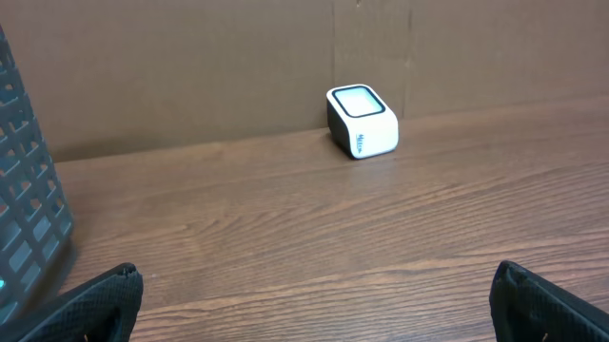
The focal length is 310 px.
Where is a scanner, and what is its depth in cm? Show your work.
Pixel: (362, 121)
Opposite edges: (329, 126), (395, 115)
Apparent span = sqrt((395 - 329)**2 + (126 - 115)**2) = 67 px
True span ~ 11.5 cm
Depth = focal length * true span / apparent span = 310 * 11.5 / 67 = 53.2 cm
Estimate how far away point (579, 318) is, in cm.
6.4
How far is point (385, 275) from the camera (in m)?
0.301
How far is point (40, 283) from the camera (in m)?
0.277
